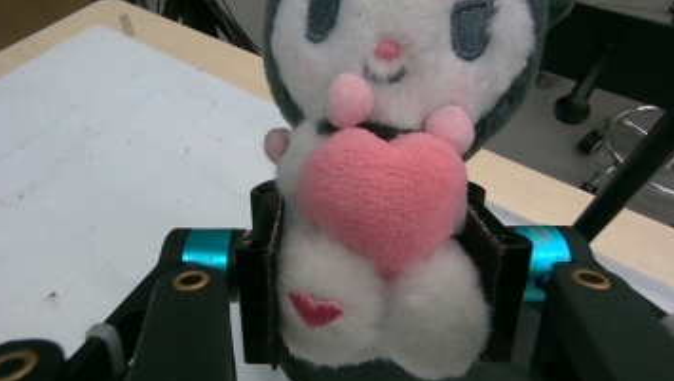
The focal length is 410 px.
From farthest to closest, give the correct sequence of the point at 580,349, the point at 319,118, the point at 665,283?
the point at 665,283 > the point at 319,118 > the point at 580,349

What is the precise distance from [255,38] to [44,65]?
1.343 m

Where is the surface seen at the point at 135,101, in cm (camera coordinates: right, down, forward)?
(-20.8, -9.2, 41.7)

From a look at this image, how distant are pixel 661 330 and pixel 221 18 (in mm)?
1458

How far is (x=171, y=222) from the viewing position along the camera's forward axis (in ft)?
1.057

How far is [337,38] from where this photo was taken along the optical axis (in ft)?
0.265

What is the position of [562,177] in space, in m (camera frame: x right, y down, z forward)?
(0.631, -0.037, 1.174)

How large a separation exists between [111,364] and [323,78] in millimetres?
65

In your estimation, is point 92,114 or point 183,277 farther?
point 92,114

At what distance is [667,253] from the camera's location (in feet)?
1.018

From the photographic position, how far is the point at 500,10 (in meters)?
0.079

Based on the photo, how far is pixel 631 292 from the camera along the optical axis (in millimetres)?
68

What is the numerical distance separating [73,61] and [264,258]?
0.516 meters

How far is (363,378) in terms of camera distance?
247 millimetres

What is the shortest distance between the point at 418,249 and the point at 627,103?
1595mm

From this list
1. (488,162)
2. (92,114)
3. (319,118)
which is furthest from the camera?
(92,114)

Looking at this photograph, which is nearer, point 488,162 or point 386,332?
point 386,332

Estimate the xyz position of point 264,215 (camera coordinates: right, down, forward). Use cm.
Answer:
(-1.5, 0.5, 8.8)

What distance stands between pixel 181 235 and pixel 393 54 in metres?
0.056

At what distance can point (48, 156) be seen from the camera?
14.66 inches

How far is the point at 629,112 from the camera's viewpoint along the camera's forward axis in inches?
46.02

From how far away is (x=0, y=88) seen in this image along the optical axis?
1.449 ft

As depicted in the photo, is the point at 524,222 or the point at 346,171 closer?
the point at 346,171
